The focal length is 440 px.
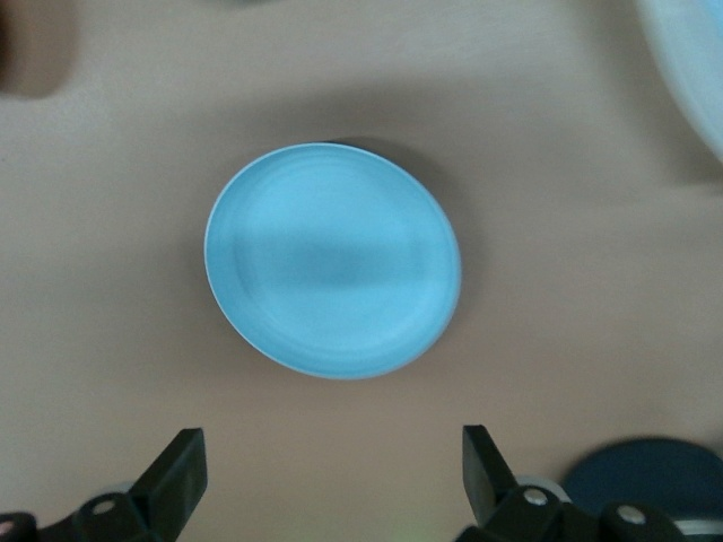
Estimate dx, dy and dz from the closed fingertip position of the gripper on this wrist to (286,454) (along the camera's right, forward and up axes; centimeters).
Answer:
(-7.3, 30.5, -13.6)

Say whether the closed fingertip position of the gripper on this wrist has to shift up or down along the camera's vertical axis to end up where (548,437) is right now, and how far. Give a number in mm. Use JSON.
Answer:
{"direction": "down", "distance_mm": 97}

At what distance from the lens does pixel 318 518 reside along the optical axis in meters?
0.51

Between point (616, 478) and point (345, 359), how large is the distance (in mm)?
257

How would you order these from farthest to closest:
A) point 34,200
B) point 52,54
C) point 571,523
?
1. point 34,200
2. point 52,54
3. point 571,523

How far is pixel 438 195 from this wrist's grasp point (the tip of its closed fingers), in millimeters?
216

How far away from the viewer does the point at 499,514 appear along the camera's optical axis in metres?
0.10

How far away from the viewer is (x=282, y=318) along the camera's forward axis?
1.275ft

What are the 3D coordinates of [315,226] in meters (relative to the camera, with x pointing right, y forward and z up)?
(-0.039, 0.351, 0.037)

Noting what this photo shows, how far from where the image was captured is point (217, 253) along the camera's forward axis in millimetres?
363

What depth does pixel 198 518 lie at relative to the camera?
1.752 ft

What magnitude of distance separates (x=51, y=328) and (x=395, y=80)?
1.348ft

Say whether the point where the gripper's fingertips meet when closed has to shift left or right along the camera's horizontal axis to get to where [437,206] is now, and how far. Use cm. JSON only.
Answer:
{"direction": "right", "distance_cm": 6.5}

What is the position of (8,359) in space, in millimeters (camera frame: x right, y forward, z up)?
(-381, 464, -93)

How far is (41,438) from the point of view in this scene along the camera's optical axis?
1.679 feet

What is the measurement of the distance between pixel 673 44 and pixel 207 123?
0.32 meters

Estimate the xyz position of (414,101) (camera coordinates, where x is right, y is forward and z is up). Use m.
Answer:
(0.035, 0.305, 0.120)

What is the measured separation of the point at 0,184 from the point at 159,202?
147 millimetres

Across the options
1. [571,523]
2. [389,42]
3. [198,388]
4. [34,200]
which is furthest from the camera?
[198,388]

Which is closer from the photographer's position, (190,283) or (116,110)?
(116,110)

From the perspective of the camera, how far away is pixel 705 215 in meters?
0.31

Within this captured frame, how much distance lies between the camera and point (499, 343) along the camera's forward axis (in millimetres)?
377

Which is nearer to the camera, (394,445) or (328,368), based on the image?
(328,368)

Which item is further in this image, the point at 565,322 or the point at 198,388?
the point at 198,388

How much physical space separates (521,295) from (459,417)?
0.14m

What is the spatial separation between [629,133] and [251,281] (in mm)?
308

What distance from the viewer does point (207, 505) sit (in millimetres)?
521
